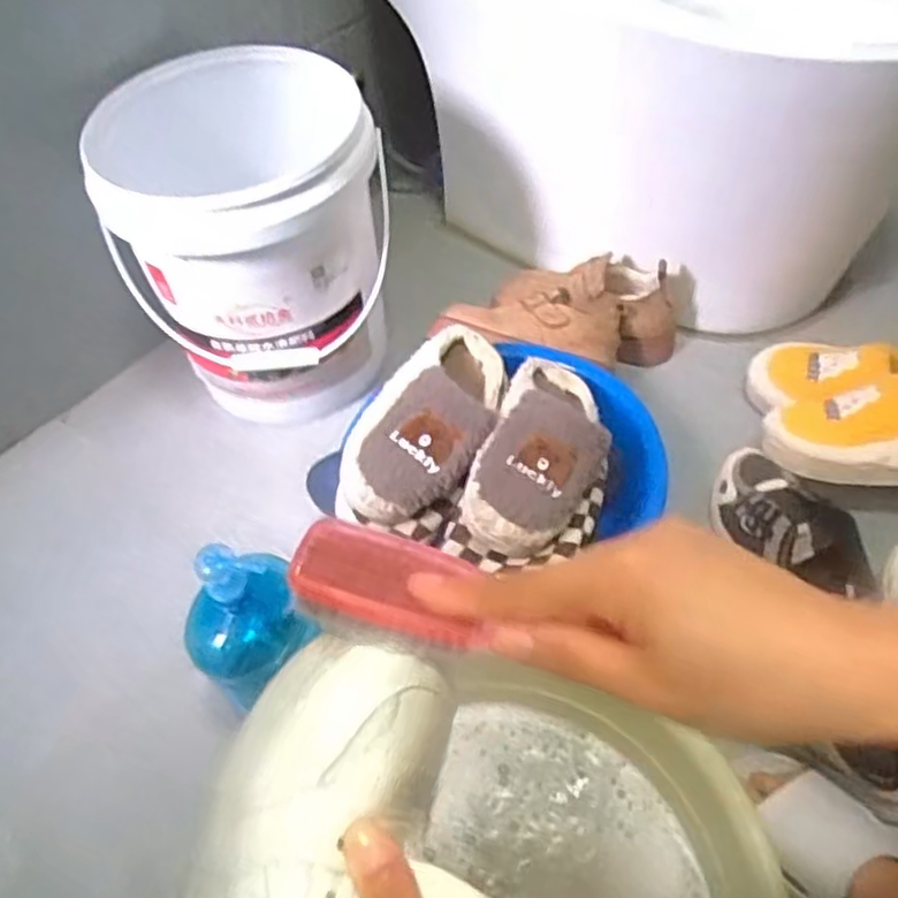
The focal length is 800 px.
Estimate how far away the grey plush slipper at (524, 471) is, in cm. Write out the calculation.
Opposite edges: (567, 369), (478, 553)
Real size across the line of sight ≈ 19.9 cm
Size in the image = sqrt((567 - 478)^2 + (553 - 369)^2) = 204 px
Depth = focal length * real size / size in the image = 800 * 19.9 / 204 = 78.0 cm
